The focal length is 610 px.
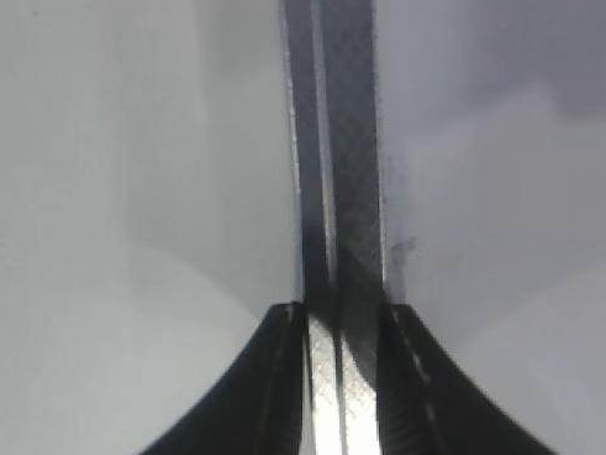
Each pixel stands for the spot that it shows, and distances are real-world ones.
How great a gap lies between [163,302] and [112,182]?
27 mm

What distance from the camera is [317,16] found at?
11.5cm

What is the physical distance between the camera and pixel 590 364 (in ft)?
0.456

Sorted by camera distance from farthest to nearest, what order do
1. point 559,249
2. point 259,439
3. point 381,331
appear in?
point 559,249, point 381,331, point 259,439

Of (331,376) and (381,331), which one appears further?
(331,376)

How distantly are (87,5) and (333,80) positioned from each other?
49 mm

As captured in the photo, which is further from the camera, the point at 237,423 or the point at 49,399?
the point at 49,399

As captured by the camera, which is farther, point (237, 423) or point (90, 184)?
point (90, 184)

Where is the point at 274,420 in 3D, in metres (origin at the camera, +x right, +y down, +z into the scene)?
(-0.004, 0.025, 0.081)

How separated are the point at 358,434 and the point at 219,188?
62 mm

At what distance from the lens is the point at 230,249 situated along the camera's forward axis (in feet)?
0.422

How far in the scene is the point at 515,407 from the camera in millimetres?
141

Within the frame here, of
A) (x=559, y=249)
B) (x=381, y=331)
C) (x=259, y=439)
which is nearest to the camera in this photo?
(x=259, y=439)

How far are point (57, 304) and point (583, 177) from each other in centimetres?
11.3

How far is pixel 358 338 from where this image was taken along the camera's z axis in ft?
0.432

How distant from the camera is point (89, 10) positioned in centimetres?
11.5

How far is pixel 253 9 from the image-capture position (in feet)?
0.382

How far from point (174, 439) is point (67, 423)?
73mm

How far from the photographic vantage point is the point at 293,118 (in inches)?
4.75

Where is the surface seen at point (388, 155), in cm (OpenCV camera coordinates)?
(1.8, -1.5, 12.4)

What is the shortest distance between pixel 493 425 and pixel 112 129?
87 mm

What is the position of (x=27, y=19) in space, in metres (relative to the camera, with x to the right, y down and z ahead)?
(-0.052, -0.039, 0.115)

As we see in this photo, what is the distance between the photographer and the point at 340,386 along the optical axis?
134 mm
